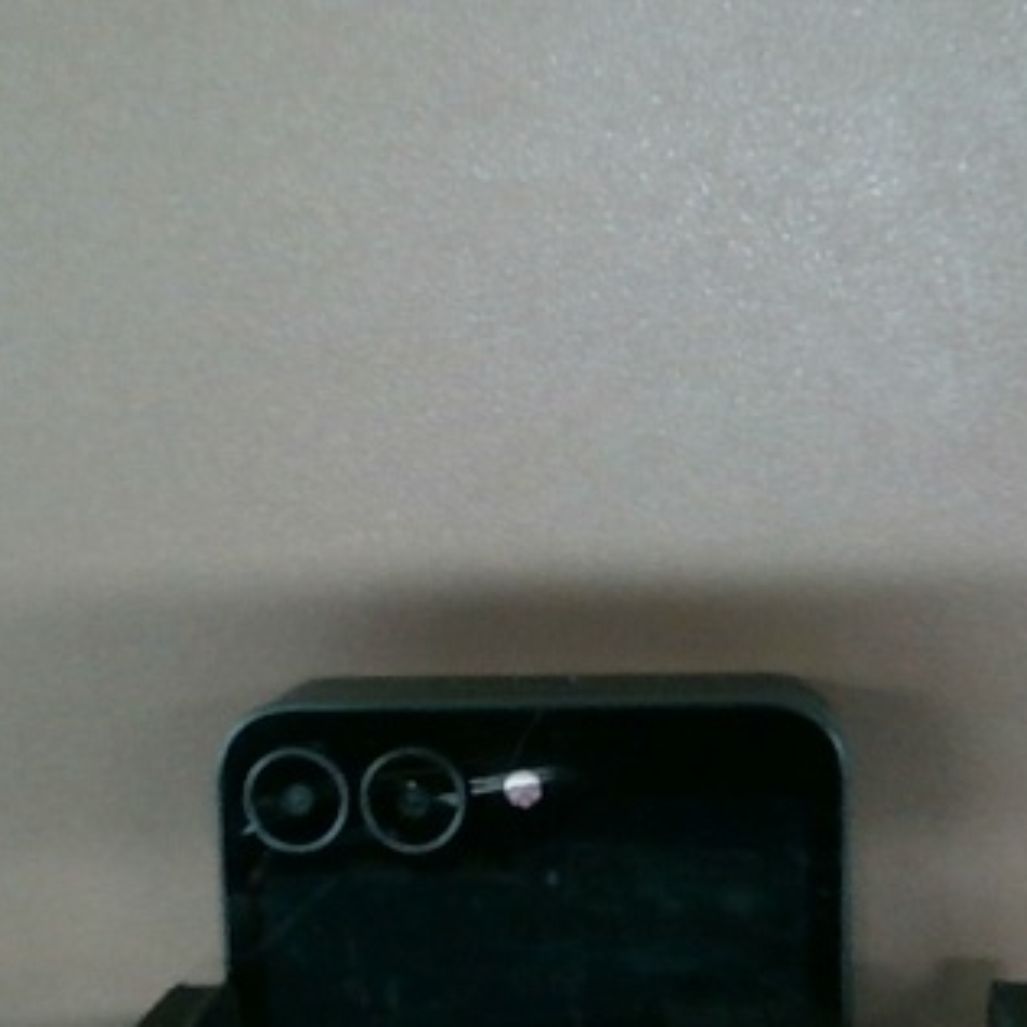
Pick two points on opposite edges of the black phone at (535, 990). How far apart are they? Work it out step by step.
Real size: about 6.9 cm
Opposite edges: (240, 993), (848, 987)
Size in the image = sqrt((848 - 240)^2 + (993 - 987)^2) = 608 px
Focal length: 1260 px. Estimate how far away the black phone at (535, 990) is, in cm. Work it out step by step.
Distance from the camera = focal length * real size / size in the image = 1260 * 6.9 / 608 = 14.3 cm
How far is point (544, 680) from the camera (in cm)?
15.2
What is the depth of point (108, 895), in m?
0.16
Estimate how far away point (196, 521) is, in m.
0.15
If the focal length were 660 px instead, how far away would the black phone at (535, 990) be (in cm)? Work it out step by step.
Distance from the camera = focal length * real size / size in the image = 660 * 6.9 / 608 = 7.5 cm
